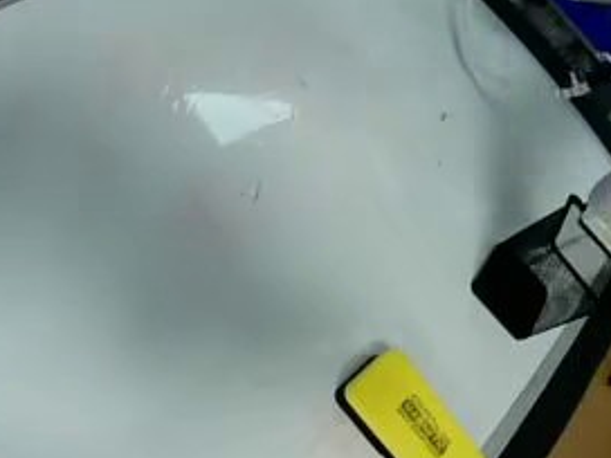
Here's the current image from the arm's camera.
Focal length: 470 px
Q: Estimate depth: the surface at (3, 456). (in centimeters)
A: Roughly 20.7 centimeters from the viewpoint.
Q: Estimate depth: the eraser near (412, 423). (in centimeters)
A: Roughly 27.7 centimeters from the viewpoint.
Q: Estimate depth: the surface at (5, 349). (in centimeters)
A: Roughly 23.6 centimeters from the viewpoint.
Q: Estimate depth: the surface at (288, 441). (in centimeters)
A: Roughly 27.1 centimeters from the viewpoint.
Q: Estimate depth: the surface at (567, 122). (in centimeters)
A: Roughly 59.7 centimeters from the viewpoint.
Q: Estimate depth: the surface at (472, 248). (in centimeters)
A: Roughly 40.4 centimeters from the viewpoint.
